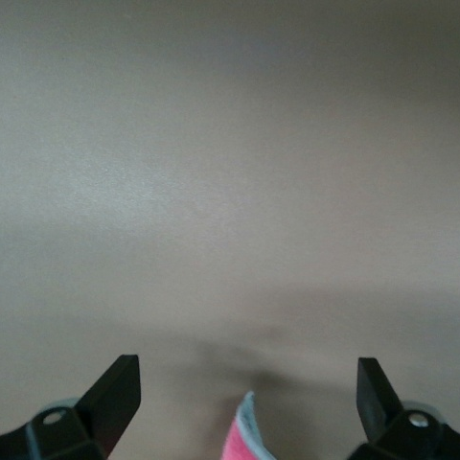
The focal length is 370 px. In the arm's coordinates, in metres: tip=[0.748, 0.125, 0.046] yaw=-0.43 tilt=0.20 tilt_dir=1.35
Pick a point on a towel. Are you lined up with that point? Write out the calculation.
Towel: at (242, 445)
Where the gripper would land: (260, 342)
Offset right in the picture ≈ -0.008 m
Offset up in the picture ≈ -0.048 m
Picture right, in the arm's axes = (cos(yaw), sin(yaw)) = (cos(-0.43), sin(-0.43)) = (0.909, -0.417)
Picture up, in the arm's axes = (-sin(yaw), cos(yaw)) = (0.417, 0.909)
Move = offset right * picture right + offset up * picture up = -0.008 * (0.909, -0.417) + (-0.048) * (0.417, 0.909) = (-0.027, -0.040) m
Goal = tip + move = (0.748, 0.125) + (-0.027, -0.040) = (0.721, 0.085) m
Distance to move = sqrt((-0.027)^2 + (-0.040)^2) = 0.048 m
Lined up (within 0.02 m)? 0.048 >= 0.02, so no
